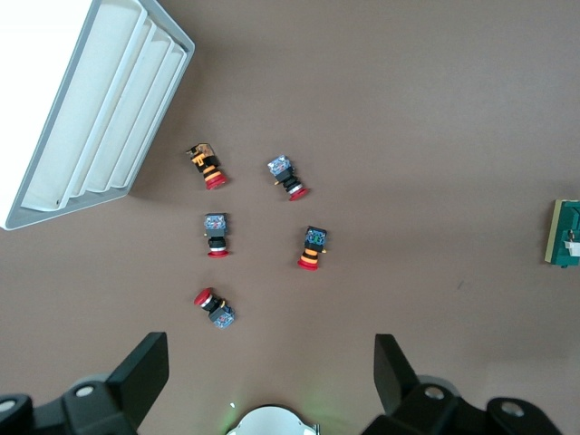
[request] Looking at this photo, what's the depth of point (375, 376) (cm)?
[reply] 15.0 centimetres
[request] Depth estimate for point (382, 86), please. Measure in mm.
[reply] 598 millimetres
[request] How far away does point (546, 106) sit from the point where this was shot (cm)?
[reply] 61.2 centimetres
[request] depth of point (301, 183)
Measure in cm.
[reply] 62.9 centimetres
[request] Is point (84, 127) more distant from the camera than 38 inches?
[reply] no
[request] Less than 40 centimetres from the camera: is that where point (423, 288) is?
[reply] no
